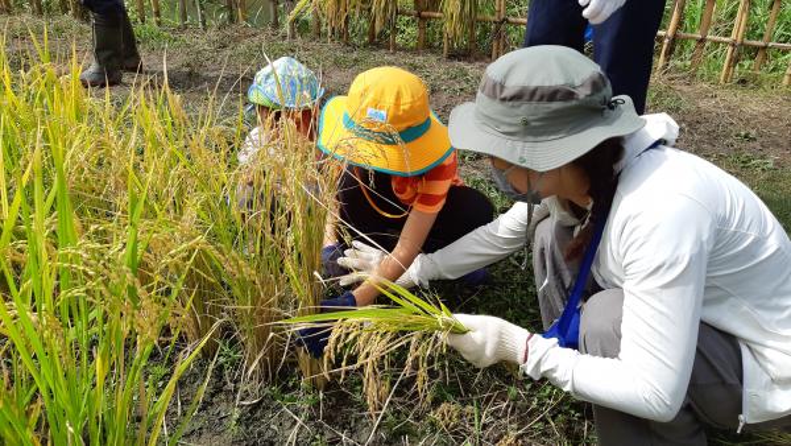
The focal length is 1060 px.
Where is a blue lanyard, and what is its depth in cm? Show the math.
Pixel: (578, 290)
Opposite edges: (559, 343), (659, 140)
Size in the image = √((659 − 559)² + (343 − 140)²) = 226 px
Physical size ≈ 46.4 cm
Depth = focal length × physical size / size in the image = 1060 × 46.4 / 226 = 217.6 cm
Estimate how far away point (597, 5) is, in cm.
253.2
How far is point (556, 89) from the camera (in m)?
1.811
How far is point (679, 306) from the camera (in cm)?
181.1
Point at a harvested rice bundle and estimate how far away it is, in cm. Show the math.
Pixel: (393, 314)
Opposite edges: (282, 321), (452, 314)
Size in the image = √((452 − 282)² + (321 − 314)²) = 170 px
Physical size ≈ 31.1 cm
Depth = focal length × physical size / size in the image = 1060 × 31.1 / 170 = 193.9 cm
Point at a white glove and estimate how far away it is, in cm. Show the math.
Pixel: (368, 264)
Opposite edges: (338, 259), (410, 275)
Size in the image = √((410 − 338)² + (275 − 259)²) = 74 px
Physical size ≈ 17.1 cm
Depth = focal length × physical size / size in the image = 1060 × 17.1 / 74 = 244.9 cm
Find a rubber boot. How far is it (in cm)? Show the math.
Pixel: (106, 52)
Opposite edges: (100, 86), (111, 12)
Size in the image = √((111 − 100)² + (86 − 12)²) = 75 px
Physical size ≈ 29.3 cm
Depth = focal length × physical size / size in the image = 1060 × 29.3 / 75 = 414.1 cm
